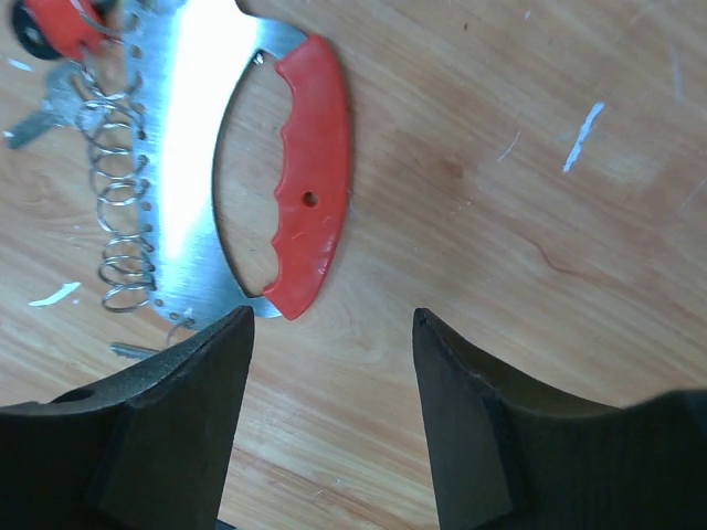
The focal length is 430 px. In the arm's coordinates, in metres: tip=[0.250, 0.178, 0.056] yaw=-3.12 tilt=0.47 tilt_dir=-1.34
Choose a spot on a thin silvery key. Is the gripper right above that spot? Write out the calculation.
Thin silvery key: at (62, 104)
Spot straight below the gripper: (346, 266)
Gap right in the image ≈ -0.117 m
Gap up in the image ≈ 0.067 m
Image right, in the arm's axes = (cos(yaw), sin(yaw)) = (cos(-3.12), sin(-3.12)) = (-1.000, -0.022)
Image up, in the arm's axes = (-sin(yaw), cos(yaw)) = (0.022, -1.000)
Move = gap right × image right + gap up × image up = -0.117 × (-1.000, -0.022) + 0.067 × (0.022, -1.000) = (0.118, -0.064) m
New position = tip + move = (0.250, 0.178) + (0.118, -0.064) = (0.368, 0.114) m
Distance to move = √(0.118² + (-0.064)²) = 0.134 m
Lined up (within 0.02 m)? 0.134 ≥ 0.02, so no
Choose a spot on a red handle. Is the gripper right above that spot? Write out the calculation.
Red handle: at (313, 190)
Spot straight below the gripper: (346, 266)
Gap right in the image ≈ -0.012 m
Gap up in the image ≈ 0.035 m
Image right, in the arm's axes = (cos(yaw), sin(yaw)) = (cos(-3.12), sin(-3.12)) = (-1.000, -0.022)
Image up, in the arm's axes = (-sin(yaw), cos(yaw)) = (0.022, -1.000)
Move = gap right × image right + gap up × image up = -0.012 × (-1.000, -0.022) + 0.035 × (0.022, -1.000) = (0.013, -0.035) m
New position = tip + move = (0.250, 0.178) + (0.013, -0.035) = (0.263, 0.143) m
Distance to move = √(0.013² + (-0.035)²) = 0.037 m
Lined up (within 0.02 m)? 0.037 ≥ 0.02, so no
